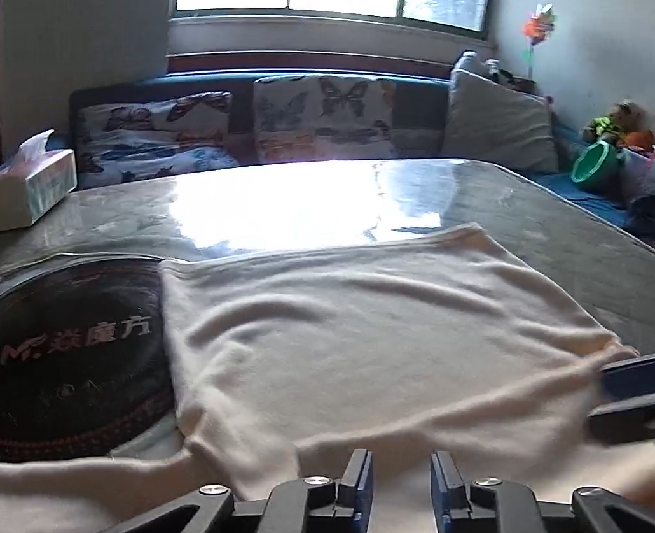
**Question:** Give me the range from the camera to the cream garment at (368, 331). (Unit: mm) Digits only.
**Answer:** 286

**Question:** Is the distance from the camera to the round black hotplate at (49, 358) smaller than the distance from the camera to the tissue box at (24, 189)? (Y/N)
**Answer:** Y

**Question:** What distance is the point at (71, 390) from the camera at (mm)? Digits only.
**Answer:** 242

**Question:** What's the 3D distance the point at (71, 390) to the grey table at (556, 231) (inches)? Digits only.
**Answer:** 19.4

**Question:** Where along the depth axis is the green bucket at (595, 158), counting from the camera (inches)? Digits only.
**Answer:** 75.6

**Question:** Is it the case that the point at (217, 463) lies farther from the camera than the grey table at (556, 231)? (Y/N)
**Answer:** N

